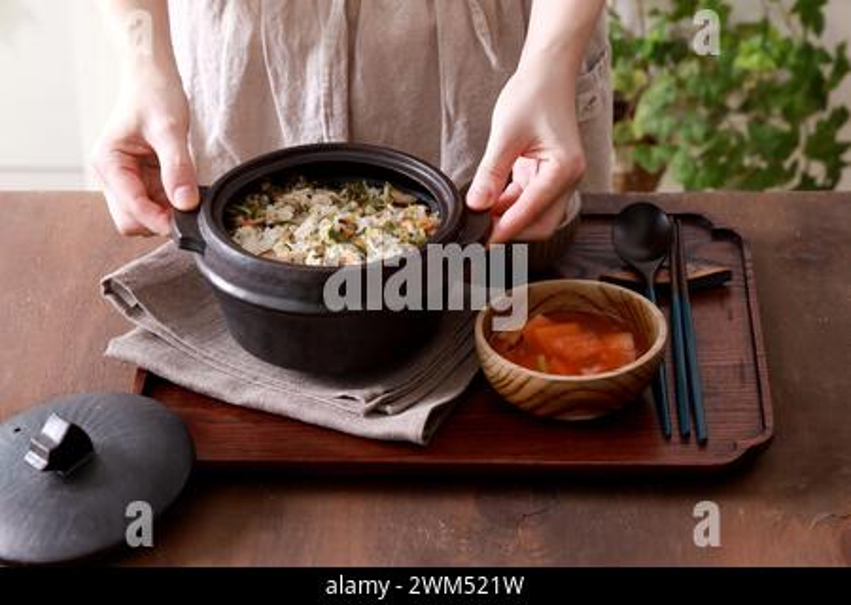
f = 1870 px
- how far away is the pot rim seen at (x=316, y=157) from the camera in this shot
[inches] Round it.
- 56 inches or so.
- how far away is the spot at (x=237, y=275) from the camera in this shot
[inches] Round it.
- 51 inches or so.
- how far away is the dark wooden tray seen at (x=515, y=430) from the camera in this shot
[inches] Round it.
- 52 inches or so.
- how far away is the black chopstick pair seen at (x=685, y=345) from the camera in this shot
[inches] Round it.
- 54 inches or so.
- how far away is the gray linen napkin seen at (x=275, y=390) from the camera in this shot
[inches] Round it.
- 53 inches or so.
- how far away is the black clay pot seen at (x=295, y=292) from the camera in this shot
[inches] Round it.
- 50 inches or so.
